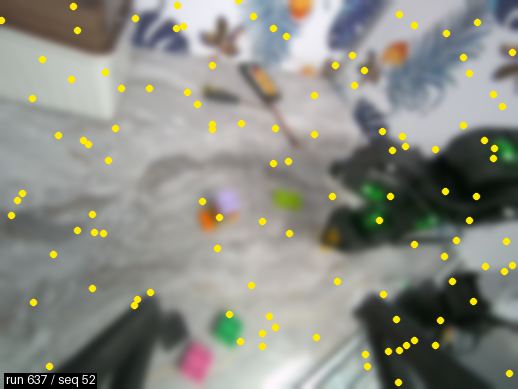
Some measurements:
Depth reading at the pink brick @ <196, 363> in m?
Roughly 0.285 m
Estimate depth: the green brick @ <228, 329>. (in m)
Roughly 0.314 m
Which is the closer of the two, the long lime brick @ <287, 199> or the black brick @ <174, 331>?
The black brick
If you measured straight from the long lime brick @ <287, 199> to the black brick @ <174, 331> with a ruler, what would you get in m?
Roughly 0.296 m
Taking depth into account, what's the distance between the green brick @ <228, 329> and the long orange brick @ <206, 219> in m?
Roughly 0.160 m
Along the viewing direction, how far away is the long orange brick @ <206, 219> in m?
Roughly 0.382 m
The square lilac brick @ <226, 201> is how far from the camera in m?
Roughly 0.349 m
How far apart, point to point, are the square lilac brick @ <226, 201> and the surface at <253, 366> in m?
Roughly 0.227 m
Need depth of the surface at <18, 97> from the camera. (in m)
Roughly 0.337 m
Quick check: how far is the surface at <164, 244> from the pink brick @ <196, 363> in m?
Roughly 0.157 m
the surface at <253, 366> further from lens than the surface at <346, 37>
No
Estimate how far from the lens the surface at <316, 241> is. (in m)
Roughly 0.466 m
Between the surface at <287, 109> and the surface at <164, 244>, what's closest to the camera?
The surface at <164, 244>
